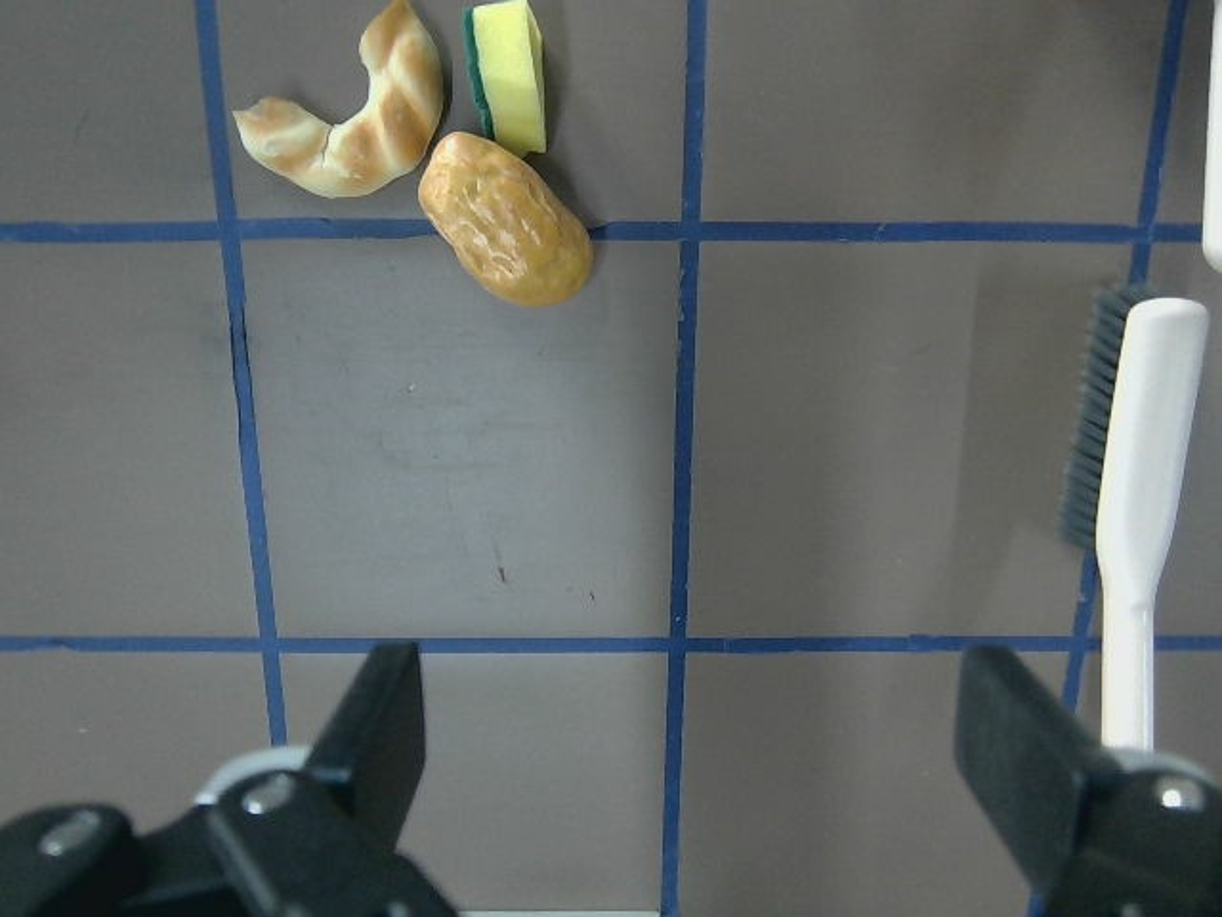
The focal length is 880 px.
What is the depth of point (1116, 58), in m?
0.453
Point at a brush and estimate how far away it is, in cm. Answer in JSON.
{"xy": [1148, 342], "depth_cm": 42.1}
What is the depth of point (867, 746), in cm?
51.7
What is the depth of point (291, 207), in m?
0.458
